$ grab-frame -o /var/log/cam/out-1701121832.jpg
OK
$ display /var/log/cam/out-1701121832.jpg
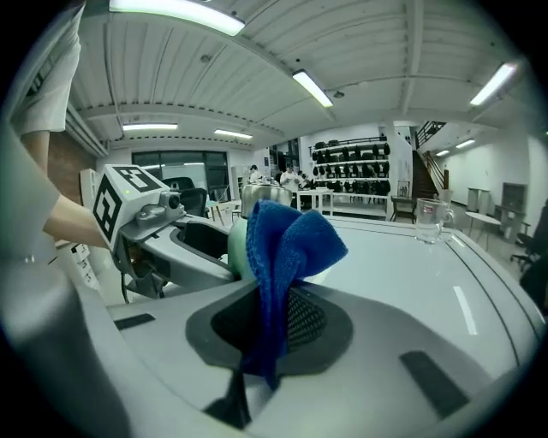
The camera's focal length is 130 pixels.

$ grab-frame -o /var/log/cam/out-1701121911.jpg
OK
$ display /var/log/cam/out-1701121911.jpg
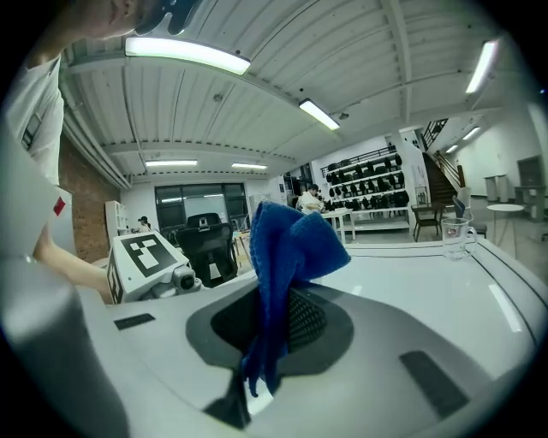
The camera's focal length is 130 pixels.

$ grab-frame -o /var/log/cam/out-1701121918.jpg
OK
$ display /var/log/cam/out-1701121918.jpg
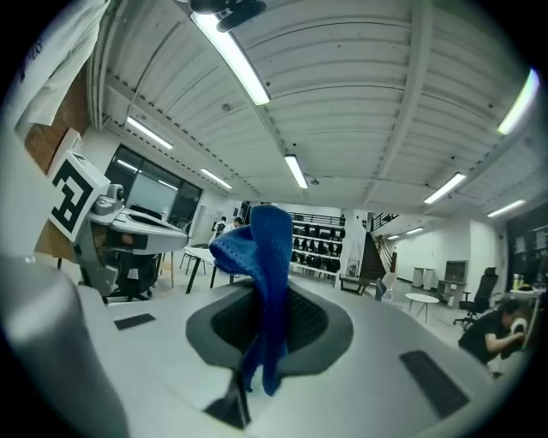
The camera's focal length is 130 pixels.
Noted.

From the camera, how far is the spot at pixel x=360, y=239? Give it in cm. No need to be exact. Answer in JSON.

{"estimate_cm": 488}

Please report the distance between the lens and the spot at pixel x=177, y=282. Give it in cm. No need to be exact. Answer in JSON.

{"estimate_cm": 173}

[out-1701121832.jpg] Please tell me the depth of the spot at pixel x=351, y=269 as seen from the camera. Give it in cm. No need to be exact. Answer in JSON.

{"estimate_cm": 19}

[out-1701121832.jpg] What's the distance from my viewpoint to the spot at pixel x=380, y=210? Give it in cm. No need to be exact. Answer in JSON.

{"estimate_cm": 274}

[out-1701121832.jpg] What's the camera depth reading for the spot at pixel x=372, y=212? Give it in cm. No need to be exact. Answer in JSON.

{"estimate_cm": 272}

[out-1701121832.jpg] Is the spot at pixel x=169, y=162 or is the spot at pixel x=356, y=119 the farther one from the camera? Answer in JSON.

{"estimate": "spot at pixel x=169, y=162"}

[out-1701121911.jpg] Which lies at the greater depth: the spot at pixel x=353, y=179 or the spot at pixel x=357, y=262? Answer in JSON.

{"estimate": "spot at pixel x=353, y=179"}

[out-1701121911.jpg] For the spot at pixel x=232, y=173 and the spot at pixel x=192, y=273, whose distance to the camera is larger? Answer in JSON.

{"estimate": "spot at pixel x=232, y=173"}

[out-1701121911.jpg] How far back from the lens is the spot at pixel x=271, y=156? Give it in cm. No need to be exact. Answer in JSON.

{"estimate_cm": 390}

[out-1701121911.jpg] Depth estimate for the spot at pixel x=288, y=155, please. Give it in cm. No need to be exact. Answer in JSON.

{"estimate_cm": 418}

